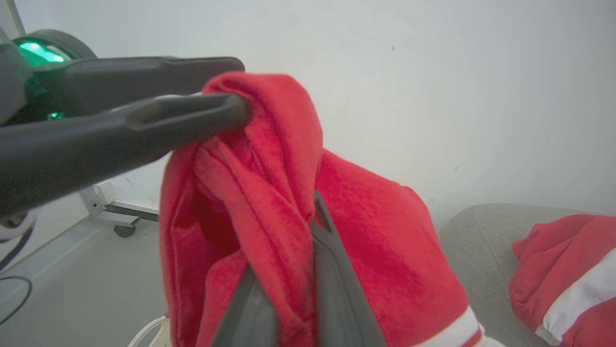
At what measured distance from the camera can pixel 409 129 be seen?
1.674 ft

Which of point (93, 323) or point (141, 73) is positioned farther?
point (93, 323)

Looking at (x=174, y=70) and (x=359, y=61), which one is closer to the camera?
(x=174, y=70)

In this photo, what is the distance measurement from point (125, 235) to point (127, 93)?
2.886 ft

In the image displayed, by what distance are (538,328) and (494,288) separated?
0.090 m

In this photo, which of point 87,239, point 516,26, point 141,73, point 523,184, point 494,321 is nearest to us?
point 141,73

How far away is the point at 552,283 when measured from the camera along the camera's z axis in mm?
219

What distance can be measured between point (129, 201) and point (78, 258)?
0.222 meters

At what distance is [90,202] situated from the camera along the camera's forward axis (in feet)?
2.441

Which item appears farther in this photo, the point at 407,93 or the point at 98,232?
the point at 98,232

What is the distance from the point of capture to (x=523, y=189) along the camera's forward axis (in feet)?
1.638

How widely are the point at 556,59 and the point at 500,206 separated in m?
0.280

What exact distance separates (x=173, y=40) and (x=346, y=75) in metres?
0.421

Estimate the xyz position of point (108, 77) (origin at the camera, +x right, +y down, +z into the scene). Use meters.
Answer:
(-0.089, -0.042, 0.102)

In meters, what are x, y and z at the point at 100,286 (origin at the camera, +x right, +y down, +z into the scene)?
(-0.576, 0.320, 0.636)

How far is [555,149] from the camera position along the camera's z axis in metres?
0.452

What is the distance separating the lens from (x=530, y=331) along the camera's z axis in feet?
0.775

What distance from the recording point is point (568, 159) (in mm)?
452

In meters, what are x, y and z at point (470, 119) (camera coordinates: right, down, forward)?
(0.336, -0.108, 0.471)

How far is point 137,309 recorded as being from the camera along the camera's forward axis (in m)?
0.592

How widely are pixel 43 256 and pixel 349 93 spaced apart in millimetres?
985

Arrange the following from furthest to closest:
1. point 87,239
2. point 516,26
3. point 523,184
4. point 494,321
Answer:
point 87,239 > point 523,184 > point 516,26 > point 494,321

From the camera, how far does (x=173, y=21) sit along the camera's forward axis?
1.749ft
